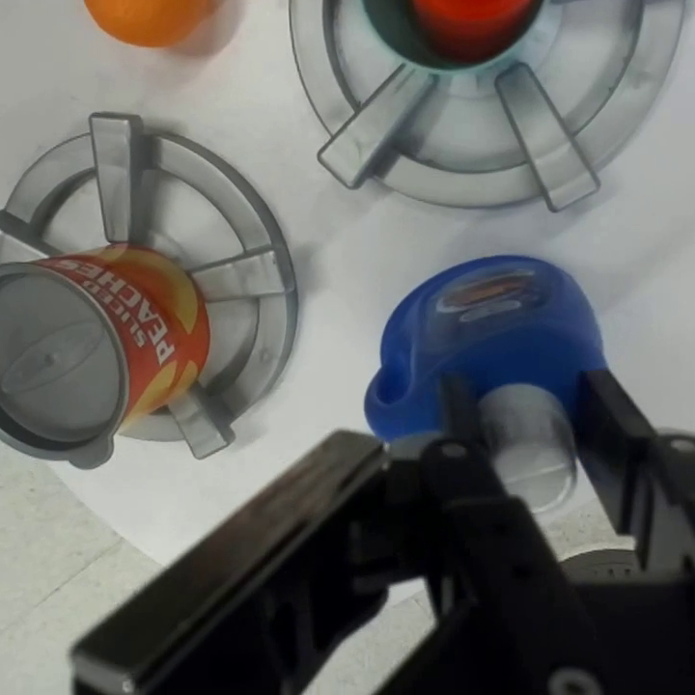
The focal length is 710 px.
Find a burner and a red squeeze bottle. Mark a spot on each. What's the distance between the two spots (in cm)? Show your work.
Burner: at (500, 133), depth ≈ 25.3 cm
Red squeeze bottle: at (470, 41), depth ≈ 16.9 cm
Offset in the image plane ≈ 1.8 cm
Depth offset = 25.3 - 16.9 = 8.4 cm
Distance = √(offset in the image plane² + depth offset²) = √(1.8² + 8.4²) = 8.6 cm
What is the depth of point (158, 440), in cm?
30.9
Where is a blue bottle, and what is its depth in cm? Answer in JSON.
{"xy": [496, 321], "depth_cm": 18.4}
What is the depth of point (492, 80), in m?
0.243
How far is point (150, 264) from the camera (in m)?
0.257
